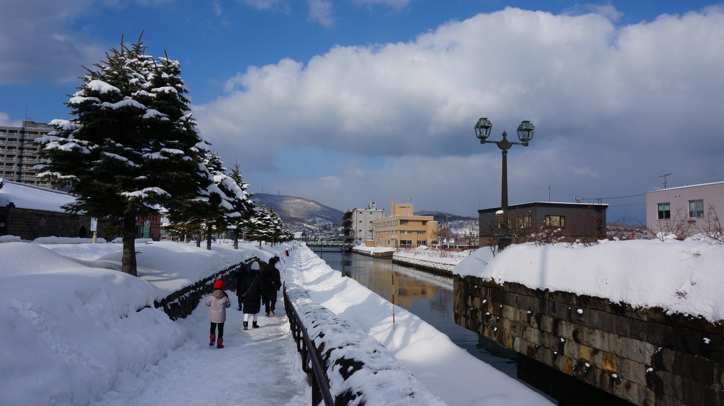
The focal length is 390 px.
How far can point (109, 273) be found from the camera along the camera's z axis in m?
7.91

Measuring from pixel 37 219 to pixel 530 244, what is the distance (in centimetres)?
4002

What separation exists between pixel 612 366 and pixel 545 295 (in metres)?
2.06

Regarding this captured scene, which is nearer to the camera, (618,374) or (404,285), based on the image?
(618,374)

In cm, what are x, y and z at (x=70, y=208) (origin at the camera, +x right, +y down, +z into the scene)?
(-891, 16, 1196)

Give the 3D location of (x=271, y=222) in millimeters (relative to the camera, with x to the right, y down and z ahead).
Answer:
(-13040, 2872, 56312)

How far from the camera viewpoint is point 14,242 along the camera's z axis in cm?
862

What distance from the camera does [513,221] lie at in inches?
667

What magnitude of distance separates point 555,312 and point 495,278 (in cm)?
255

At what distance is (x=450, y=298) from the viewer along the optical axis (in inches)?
1072

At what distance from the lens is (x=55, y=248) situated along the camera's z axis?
67.7 ft

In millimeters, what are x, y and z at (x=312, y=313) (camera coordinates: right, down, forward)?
(-1088, 2438, 8641)

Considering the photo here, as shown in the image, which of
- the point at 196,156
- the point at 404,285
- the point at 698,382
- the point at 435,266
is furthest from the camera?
the point at 435,266

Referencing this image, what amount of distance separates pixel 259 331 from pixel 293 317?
73.4 inches

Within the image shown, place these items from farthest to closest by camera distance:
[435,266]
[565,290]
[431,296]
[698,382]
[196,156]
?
[435,266], [431,296], [196,156], [565,290], [698,382]

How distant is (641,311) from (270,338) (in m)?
7.92

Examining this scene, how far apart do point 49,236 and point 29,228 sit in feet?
6.23

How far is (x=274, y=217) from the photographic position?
72312mm

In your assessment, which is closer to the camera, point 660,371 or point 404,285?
point 660,371

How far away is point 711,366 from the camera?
5.24 m

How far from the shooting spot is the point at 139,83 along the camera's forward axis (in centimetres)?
1231

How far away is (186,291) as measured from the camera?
12.1m

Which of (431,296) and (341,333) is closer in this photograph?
(341,333)
